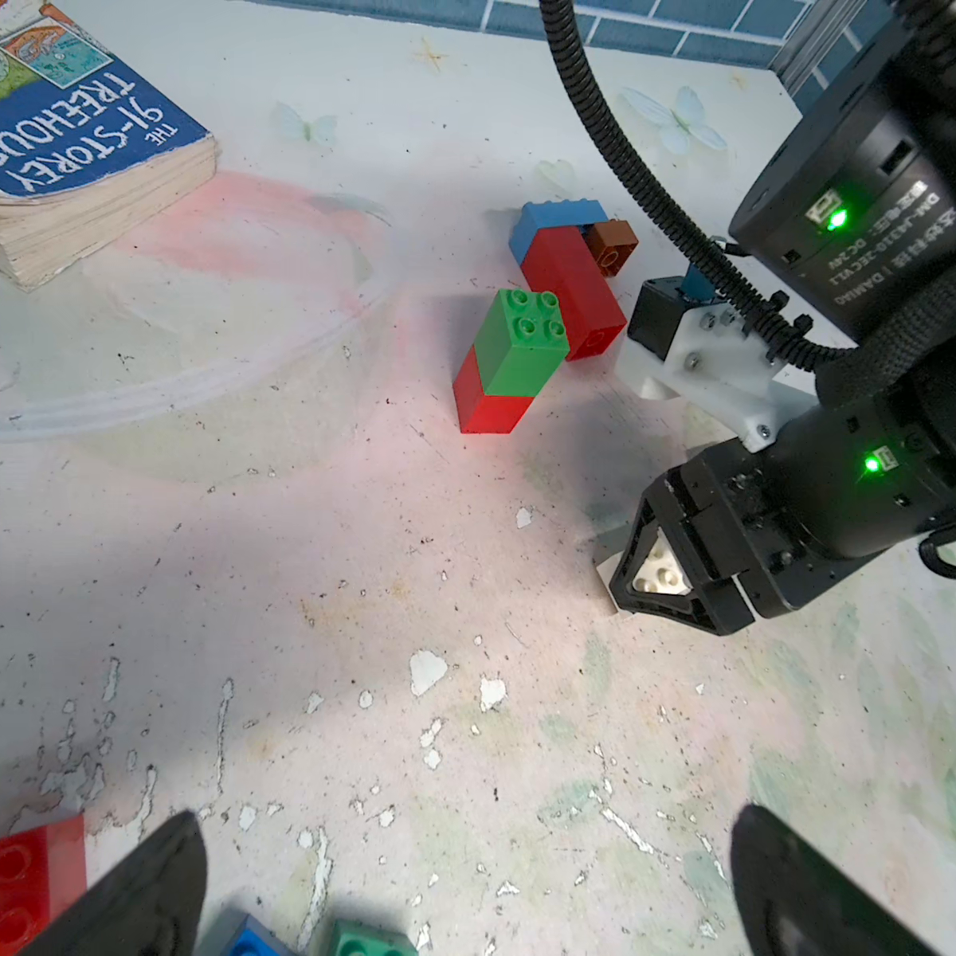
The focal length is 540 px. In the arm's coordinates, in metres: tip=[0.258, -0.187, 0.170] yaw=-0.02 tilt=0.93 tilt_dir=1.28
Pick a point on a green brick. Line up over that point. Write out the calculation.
Green brick: pixel (519, 343)
Where the gripper would land: (344, 784)
Offset right in the picture ~ 0.055 m
Offset up in the picture ~ 0.179 m
Picture right, in the arm's axes = (cos(yaw), sin(yaw)) = (cos(-0.02), sin(-0.02)) = (1.000, -0.020)
Picture up, in the arm's axes = (-sin(yaw), cos(yaw)) = (0.020, 1.000)
Move = offset right * picture right + offset up * picture up = 0.055 * (1.000, -0.020) + 0.179 * (0.020, 1.000) = (0.059, 0.178) m
New position = tip + move = (0.258, -0.187) + (0.059, 0.178) = (0.317, -0.009) m
Length of the move = sqrt(0.059**2 + 0.178**2) = 0.188 m
Lined up before moving (within 0.02 m)? 0.188 >= 0.02, so no
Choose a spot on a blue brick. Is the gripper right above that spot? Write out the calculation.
Blue brick: pixel (583, 210)
Where the gripper would land: (344, 784)
Offset right in the picture ~ 0.128 m
Offset up in the picture ~ 0.337 m
Picture right, in the arm's axes = (cos(yaw), sin(yaw)) = (cos(-0.02), sin(-0.02)) = (1.000, -0.020)
Picture up, in the arm's axes = (-sin(yaw), cos(yaw)) = (0.020, 1.000)
Move = offset right * picture right + offset up * picture up = 0.128 * (1.000, -0.020) + 0.337 * (0.020, 1.000) = (0.135, 0.334) m
New position = tip + move = (0.258, -0.187) + (0.135, 0.334) = (0.393, 0.147) m
Length of the move = sqrt(0.135**2 + 0.334**2) = 0.360 m
Lined up (within 0.02 m)? 0.360 >= 0.02, so no
